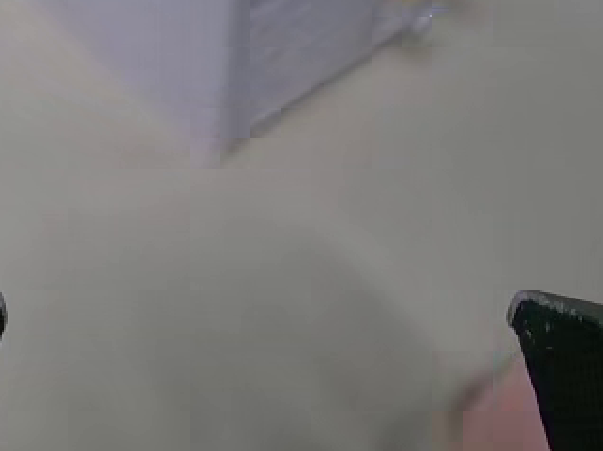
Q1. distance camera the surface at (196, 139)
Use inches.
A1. 10.2 inches

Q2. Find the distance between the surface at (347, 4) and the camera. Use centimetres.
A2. 24.6 centimetres

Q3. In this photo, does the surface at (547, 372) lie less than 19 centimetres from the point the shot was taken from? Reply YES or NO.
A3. YES

